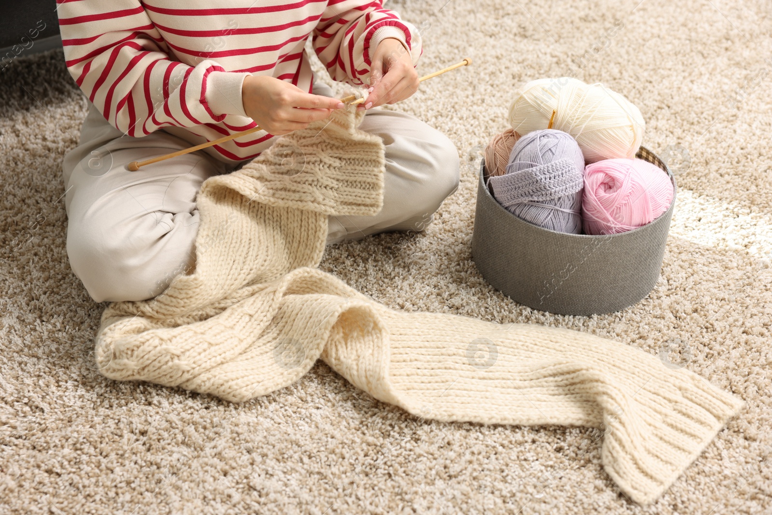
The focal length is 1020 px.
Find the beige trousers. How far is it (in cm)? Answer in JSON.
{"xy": [165, 193], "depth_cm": 140.1}
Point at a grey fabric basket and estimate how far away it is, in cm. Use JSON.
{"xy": [567, 258], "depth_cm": 135.2}
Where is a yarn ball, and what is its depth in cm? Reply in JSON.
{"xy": [580, 116], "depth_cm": 141.2}
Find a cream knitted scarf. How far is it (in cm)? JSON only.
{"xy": [378, 344], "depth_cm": 133.0}
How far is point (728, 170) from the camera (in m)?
1.691
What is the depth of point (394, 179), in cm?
144.9
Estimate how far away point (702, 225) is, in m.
1.573
